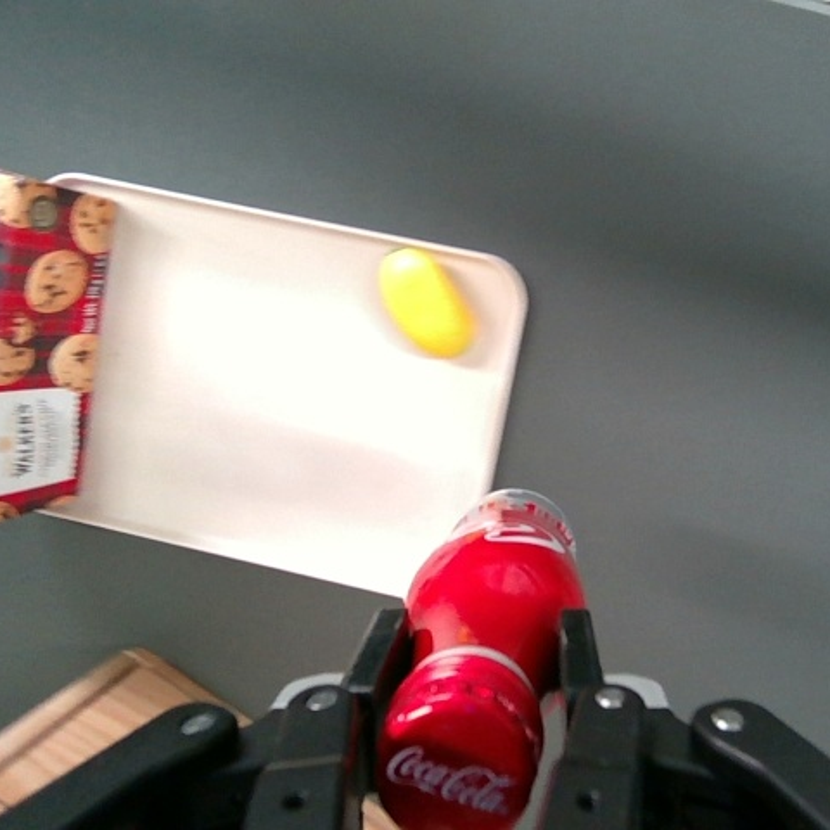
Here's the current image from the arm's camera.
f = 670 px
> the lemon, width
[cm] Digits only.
4.8
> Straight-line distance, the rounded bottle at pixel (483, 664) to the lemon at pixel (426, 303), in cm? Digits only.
35.5
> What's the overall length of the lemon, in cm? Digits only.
8.4
